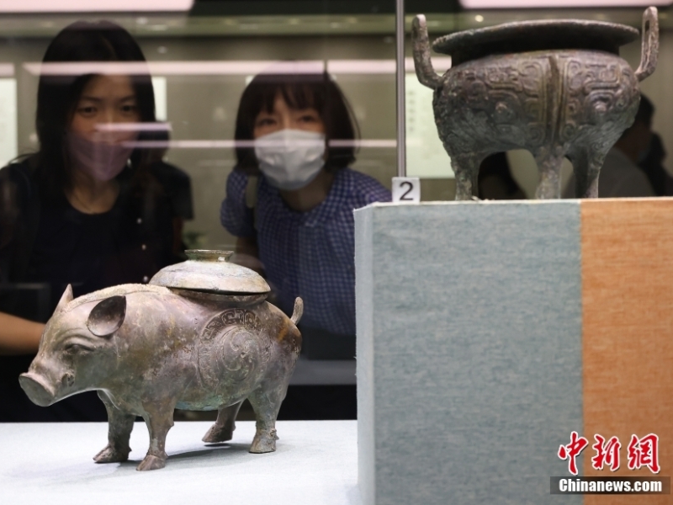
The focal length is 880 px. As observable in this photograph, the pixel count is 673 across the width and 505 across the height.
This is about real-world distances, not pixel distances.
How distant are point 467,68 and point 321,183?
146 cm

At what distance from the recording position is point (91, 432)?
321cm

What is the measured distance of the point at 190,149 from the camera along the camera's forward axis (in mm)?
3564

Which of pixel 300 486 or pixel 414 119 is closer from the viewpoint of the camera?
pixel 300 486

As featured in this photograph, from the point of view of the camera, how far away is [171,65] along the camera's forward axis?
11.8 feet

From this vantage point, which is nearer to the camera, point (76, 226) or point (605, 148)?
point (605, 148)

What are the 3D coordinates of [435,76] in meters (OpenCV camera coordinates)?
(0.25, -0.45, 2.25)

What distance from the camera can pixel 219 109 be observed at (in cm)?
360

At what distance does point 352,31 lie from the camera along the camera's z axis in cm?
359

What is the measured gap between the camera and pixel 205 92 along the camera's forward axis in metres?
3.59

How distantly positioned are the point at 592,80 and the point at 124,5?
2191mm

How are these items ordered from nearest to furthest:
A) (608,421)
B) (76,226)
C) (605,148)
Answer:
1. (608,421)
2. (605,148)
3. (76,226)

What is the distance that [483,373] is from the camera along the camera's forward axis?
190 centimetres

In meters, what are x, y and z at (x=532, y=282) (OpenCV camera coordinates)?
(0.42, 0.06, 1.90)

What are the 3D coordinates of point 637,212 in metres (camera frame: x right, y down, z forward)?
(0.64, -0.09, 1.90)

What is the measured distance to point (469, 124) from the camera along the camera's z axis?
2192 mm

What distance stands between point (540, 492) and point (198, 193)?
2.08 metres

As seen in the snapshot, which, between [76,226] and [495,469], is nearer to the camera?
[495,469]

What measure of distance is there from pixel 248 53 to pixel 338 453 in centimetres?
169

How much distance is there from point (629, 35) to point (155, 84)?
2024 mm

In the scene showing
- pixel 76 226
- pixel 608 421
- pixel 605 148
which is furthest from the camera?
pixel 76 226

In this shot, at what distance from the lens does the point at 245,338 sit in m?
2.62

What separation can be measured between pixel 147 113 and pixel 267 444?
1.49 metres
